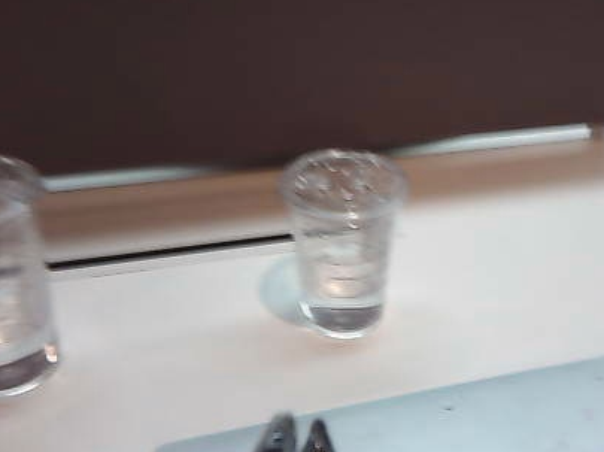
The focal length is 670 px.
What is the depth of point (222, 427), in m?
0.450
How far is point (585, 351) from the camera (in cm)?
52.3
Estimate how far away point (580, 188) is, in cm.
74.5
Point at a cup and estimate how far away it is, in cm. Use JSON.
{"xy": [343, 196], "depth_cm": 47.9}
